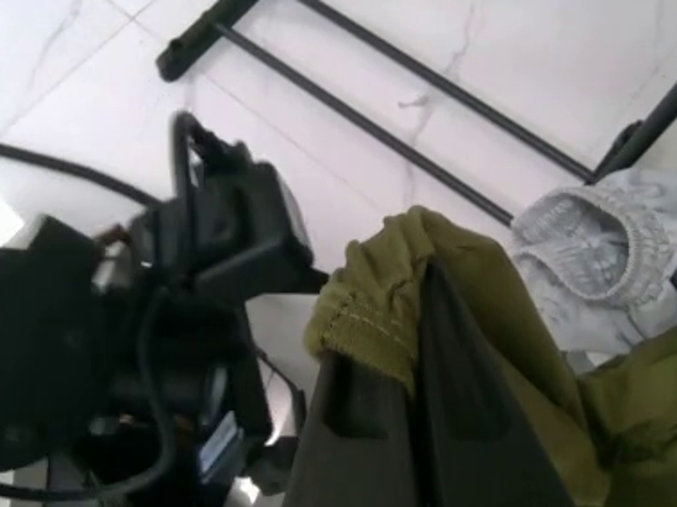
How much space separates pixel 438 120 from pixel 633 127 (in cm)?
32.1

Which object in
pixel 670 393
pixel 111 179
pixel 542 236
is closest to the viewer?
pixel 670 393

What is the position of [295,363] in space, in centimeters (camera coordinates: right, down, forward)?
(-6.5, 16.8, 87.6)

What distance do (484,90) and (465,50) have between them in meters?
0.088

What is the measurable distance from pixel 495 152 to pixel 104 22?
0.770 meters

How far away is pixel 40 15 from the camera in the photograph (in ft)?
3.691

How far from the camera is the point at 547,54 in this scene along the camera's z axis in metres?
1.039

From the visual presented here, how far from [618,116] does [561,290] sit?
680 mm

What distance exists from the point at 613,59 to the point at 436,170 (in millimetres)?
392

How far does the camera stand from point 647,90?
3.303 ft

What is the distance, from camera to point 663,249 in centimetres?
38.0

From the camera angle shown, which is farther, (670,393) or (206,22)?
(206,22)

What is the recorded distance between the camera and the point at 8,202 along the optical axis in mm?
990

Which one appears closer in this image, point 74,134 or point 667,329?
point 667,329

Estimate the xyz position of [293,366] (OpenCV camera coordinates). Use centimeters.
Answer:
(-6.8, 17.3, 87.6)

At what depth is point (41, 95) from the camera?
1062mm

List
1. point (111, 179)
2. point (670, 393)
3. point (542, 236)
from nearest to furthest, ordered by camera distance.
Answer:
point (670, 393) → point (542, 236) → point (111, 179)

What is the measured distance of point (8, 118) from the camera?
1.048 m

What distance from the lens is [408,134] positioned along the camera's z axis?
996mm

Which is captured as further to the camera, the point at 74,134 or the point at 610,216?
the point at 74,134

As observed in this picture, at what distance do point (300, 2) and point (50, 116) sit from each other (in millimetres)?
500

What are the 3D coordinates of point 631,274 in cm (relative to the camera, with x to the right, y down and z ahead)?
(19.6, 1.4, 38.3)

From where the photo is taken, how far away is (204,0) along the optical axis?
1116 millimetres
